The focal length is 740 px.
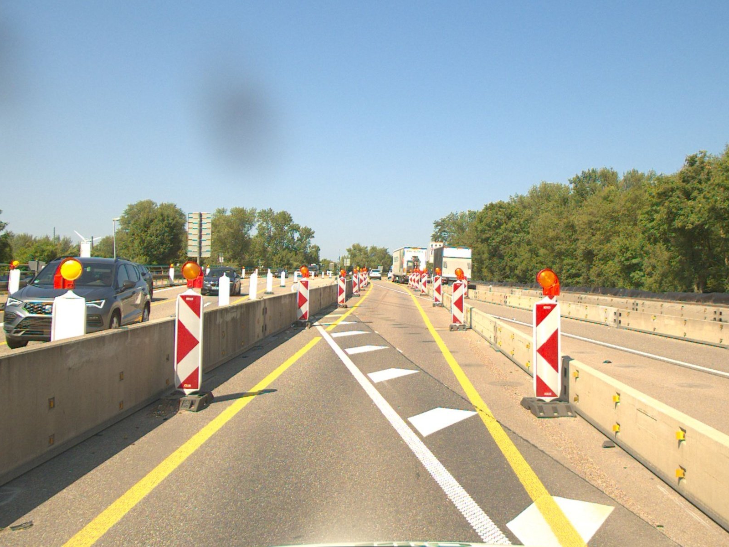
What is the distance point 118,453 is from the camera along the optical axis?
605 cm

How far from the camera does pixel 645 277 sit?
173ft

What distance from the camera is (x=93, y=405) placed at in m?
6.58

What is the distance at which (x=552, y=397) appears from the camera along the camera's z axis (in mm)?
8294

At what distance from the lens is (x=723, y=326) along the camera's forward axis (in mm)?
23026

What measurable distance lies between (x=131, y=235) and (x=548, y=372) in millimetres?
69603

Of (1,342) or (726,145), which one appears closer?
(1,342)

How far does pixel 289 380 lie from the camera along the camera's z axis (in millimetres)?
10336

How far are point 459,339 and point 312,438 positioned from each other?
10.2 meters

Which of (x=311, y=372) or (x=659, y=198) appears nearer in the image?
(x=311, y=372)

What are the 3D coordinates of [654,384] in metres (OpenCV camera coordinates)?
(4.07, 1.48, 10.28)

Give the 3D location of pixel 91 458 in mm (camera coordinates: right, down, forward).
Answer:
(-2198, 1419, 5971)

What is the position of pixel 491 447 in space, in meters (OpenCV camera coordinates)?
(1.12, 1.46, 6.44)

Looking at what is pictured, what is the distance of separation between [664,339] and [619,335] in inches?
44.0

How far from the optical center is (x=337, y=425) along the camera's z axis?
7415 mm

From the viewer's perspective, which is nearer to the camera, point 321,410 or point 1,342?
point 321,410

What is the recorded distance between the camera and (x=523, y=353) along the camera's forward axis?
11.7 metres

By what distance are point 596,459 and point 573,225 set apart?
2467 inches

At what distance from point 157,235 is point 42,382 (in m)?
69.0

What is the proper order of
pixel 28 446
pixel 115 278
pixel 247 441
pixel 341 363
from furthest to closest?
pixel 115 278 > pixel 341 363 > pixel 247 441 > pixel 28 446

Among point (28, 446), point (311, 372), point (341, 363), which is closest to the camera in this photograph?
point (28, 446)

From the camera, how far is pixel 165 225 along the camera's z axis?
73.4 meters

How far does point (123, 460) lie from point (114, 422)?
1236 mm
